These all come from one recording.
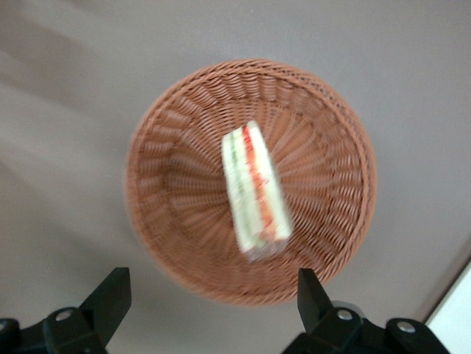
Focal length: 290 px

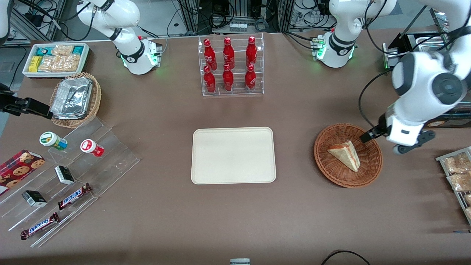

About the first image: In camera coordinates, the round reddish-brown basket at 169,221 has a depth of 38.3 centimeters.
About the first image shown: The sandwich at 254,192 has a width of 5.3 centimeters.
